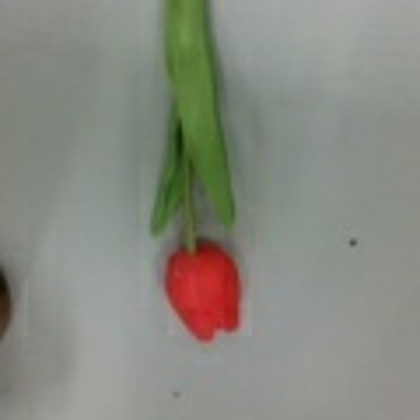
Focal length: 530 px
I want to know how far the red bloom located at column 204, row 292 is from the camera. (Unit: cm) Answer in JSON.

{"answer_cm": 22.8}

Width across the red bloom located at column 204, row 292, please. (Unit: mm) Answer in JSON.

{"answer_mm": 31}

